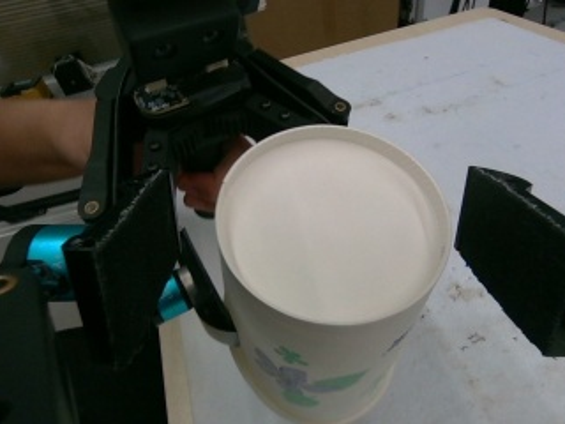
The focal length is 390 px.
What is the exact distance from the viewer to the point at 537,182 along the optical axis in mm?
298

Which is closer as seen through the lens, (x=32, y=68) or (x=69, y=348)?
(x=69, y=348)

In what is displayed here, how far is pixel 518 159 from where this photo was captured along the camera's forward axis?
1.055ft

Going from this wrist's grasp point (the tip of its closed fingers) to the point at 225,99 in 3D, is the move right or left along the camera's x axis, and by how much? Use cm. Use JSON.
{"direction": "left", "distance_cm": 3.6}

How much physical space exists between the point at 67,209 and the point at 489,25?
135.6 centimetres

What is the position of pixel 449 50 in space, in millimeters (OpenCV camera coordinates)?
(218, -211, 495)

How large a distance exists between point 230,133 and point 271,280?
0.109 meters

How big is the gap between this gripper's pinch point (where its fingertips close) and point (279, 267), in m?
0.029

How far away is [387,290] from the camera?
3.27 inches

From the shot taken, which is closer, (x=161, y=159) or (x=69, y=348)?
(x=161, y=159)

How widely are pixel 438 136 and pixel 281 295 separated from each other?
0.327 meters

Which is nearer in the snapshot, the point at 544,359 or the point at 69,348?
the point at 544,359

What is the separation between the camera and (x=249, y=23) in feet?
5.762

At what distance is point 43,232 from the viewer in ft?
0.299

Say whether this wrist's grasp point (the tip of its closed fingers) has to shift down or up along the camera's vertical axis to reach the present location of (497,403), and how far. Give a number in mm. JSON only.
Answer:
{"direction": "down", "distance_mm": 90}

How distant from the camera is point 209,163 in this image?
209mm

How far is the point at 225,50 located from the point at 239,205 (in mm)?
106

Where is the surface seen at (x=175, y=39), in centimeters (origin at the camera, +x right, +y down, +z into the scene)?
(-4.2, -6.8, 15.1)

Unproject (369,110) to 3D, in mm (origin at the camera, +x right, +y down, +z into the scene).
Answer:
(94, -110, 413)

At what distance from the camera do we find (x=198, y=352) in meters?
0.235

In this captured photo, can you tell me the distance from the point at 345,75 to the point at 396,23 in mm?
1650

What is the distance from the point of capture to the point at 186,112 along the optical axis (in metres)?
0.165

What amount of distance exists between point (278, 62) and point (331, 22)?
6.026 ft

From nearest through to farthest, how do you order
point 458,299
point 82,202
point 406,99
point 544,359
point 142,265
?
point 142,265
point 82,202
point 544,359
point 458,299
point 406,99

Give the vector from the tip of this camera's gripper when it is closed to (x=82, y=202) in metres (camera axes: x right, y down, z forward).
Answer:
(-0.082, -0.010, 0.026)

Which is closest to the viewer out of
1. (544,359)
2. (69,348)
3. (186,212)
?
(544,359)

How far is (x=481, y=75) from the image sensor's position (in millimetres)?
438
